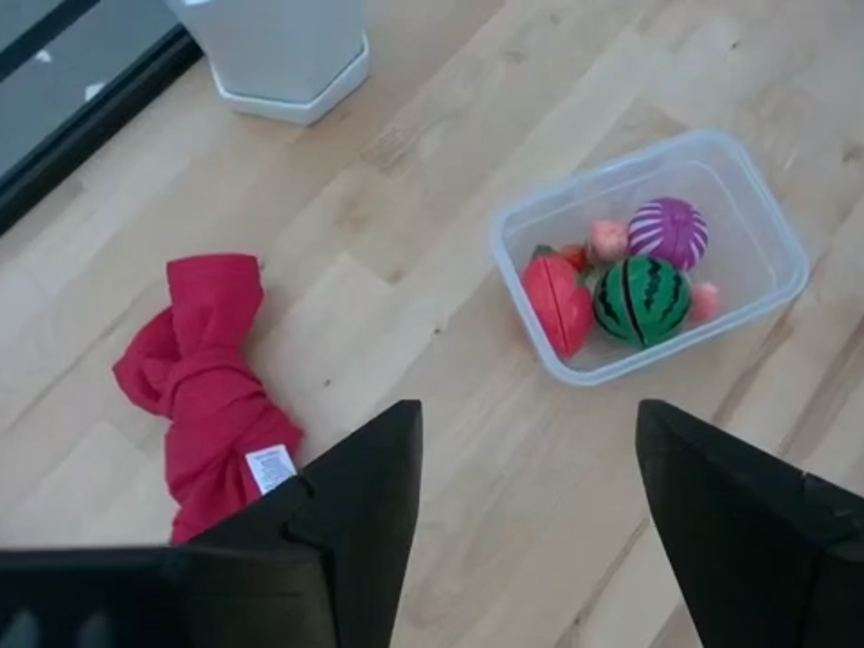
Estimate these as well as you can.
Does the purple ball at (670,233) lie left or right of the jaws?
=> I'm going with right.
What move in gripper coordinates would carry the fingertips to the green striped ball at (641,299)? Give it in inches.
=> Shift 3.5 inches right, 2.0 inches down and 9.9 inches forward.
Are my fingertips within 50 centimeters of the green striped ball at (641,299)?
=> Yes
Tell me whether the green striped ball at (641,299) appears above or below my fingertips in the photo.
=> In the photo, the green striped ball at (641,299) is above the fingertips.
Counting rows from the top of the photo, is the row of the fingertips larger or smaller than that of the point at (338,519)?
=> The row number is smaller for the fingertips.
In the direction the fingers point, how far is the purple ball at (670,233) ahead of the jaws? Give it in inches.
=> About 11.7 inches, forward only.
